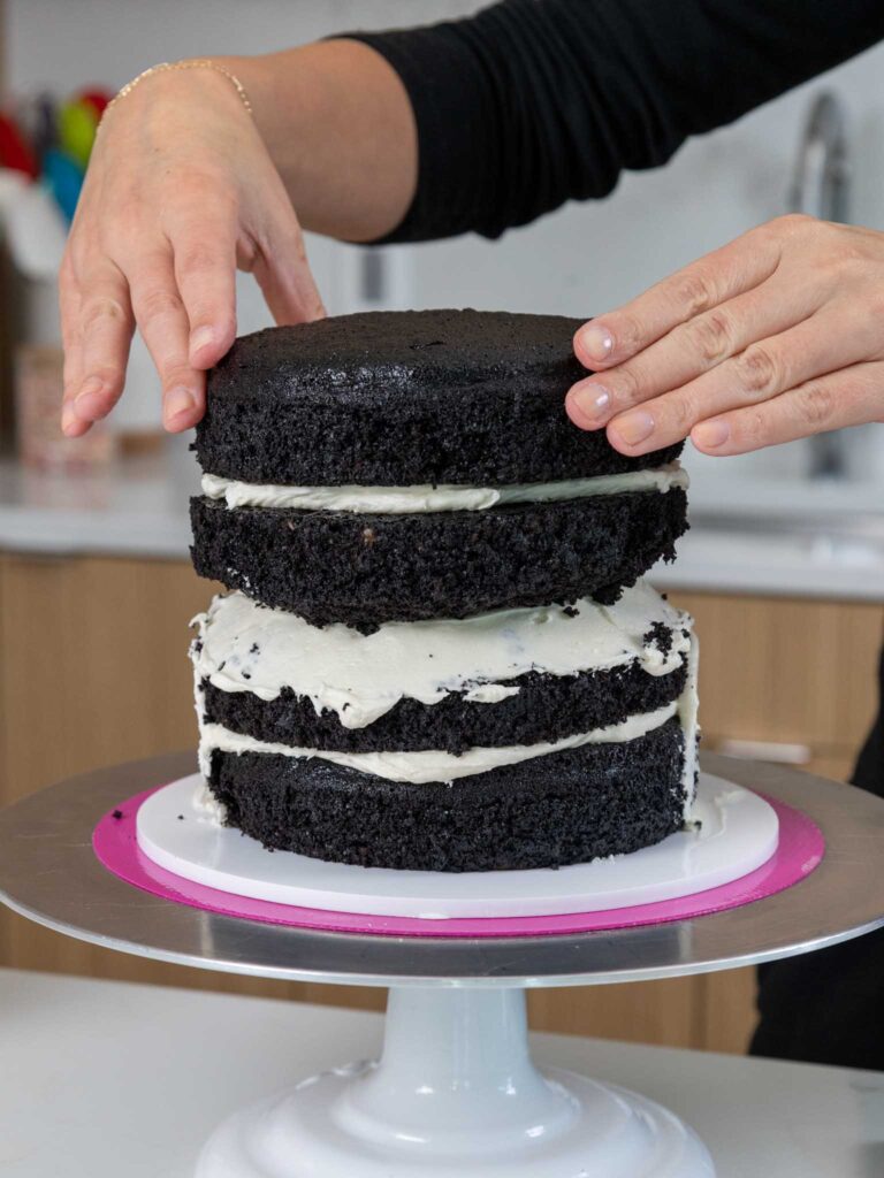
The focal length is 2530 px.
The actual distance between the pink cake board near (204, 897) and the gold bracelet near (180, 66) is close to 36.8 cm.
As for the pink cake board near (204, 897) and the gold bracelet near (180, 66), the farther away is the gold bracelet.
The distance separating the point at (327, 408) and the point at (248, 877) is roughly 15.9 cm.
The straight-line distance between the chocolate cake near (436, 603) and the white cake board near (462, 895) is 9.8 cm.
The estimated depth of the chocolate cake near (436, 603) from the camera is 84.6 cm.
From where the picture was taken, the white cake board near (462, 895) is about 83.3 cm away.
The depth of the point at (820, 297) is 86.6 cm.
Between the point at (820, 297) and the point at (332, 423), the distance is 17.4 cm.
